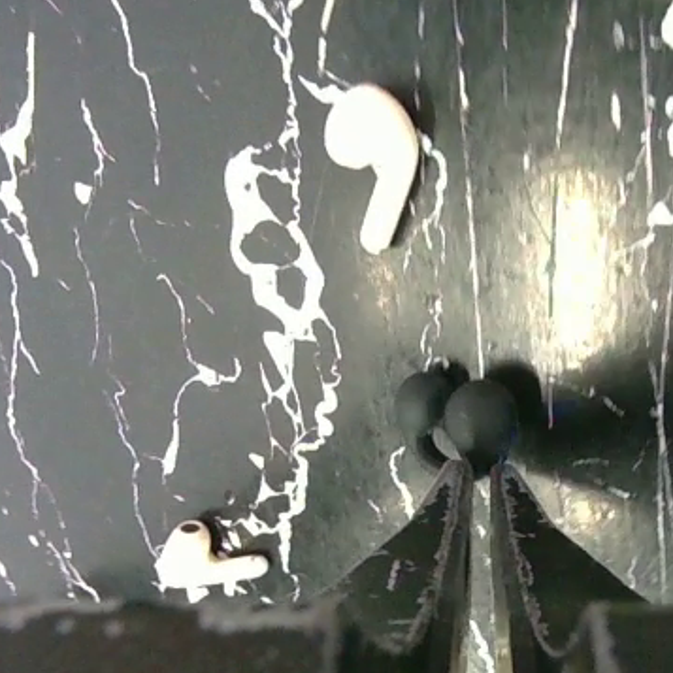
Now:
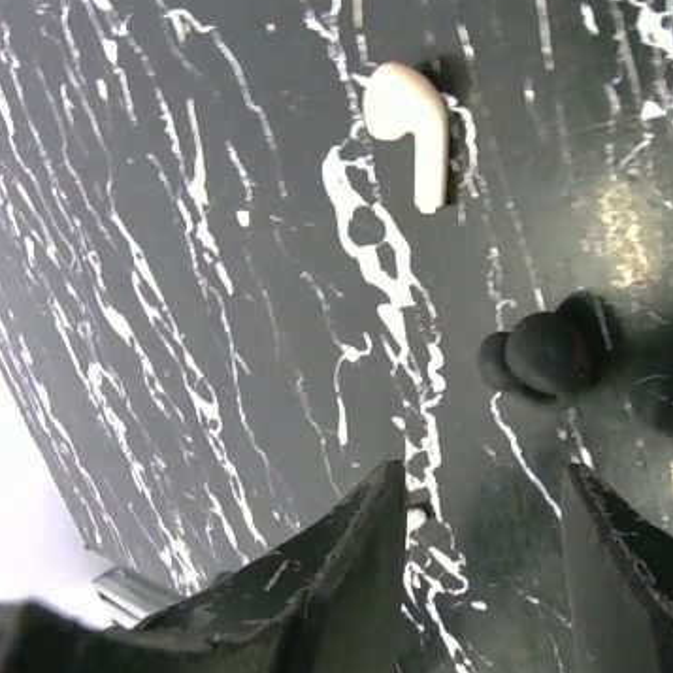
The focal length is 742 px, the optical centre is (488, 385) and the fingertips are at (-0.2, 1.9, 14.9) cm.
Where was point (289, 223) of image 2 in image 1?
[154, 215]
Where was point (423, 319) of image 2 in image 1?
[322, 358]
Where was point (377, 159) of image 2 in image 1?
[307, 176]
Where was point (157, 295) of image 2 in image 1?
out of view
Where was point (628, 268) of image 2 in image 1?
[594, 355]
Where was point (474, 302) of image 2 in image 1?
[395, 352]
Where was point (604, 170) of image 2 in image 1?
[592, 257]
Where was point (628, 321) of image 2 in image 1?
[580, 405]
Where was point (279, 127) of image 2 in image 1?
[170, 104]
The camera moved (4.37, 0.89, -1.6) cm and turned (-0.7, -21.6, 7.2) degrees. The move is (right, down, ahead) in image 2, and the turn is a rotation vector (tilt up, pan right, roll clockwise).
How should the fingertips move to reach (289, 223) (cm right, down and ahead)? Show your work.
Same point in image 1: (154, 215)
Lens distortion: small
Corrected for the turn = (154, 215) rotated by (0.7, 21.6, -7.2) degrees = (436, 244)
Disparity in x = 436 − 289 = 147 px
Pixels from centre = 436 − 488 = -52 px
Depth = (focal length × move right − pixels from centre × move ahead) / disparity = (742 × 4.37 − (-52) × (-1.6)) / 147 = (3242.54 − 83.2) / 147 = 3159.34 / 147 = 21.5 cm
Right of the camera = (x − centre x) × depth / focal length = (289 − 488) × 21.5 / 742 = -5.8 cm
Down from the camera = (y − centre y) × depth / focal length = (223 − 385) × 21.5 / 742 = -4.7 cm
From the fingertips = (right, down, depth) − fingertips = (-5.8, -4.7, 21.5) − (-0.2, 1.9, 14.9) = (-5.6, -6.6, 6.6) cm
Would the fingertips close on that exact spot? no
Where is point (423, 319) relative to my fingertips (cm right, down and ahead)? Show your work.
Same point in image 1: (322, 358)
Lens distortion: small
Corrected for the turn = (322, 358) rotated by (0.7, 21.6, -7.2) degrees = (602, 352)
Disparity in x = 602 − 423 = 179 px
Pixels from centre = 602 − 488 = 114 px
Depth = (focal length × move right − pixels from centre × move ahead) / disparity = (742 × 4.37 − 114 × (-1.6)) / 179 = (3242.54 − (-182.4)) / 179 = 3424.94 / 179 = 19.1 cm
Right of the camera = (x − centre x) × depth / focal length = (423 − 488) × 19.1 / 742 = -1.7 cm
Down from the camera = (y − centre y) × depth / focal length = (319 − 385) × 19.1 / 742 = -1.7 cm
From the fingertips = (right, down, depth) − fingertips = (-1.7, -1.7, 19.1) − (-0.2, 1.9, 14.9) = (-1.5, -3.6, 4.2) cm
Would the fingertips close on that exact spot? no
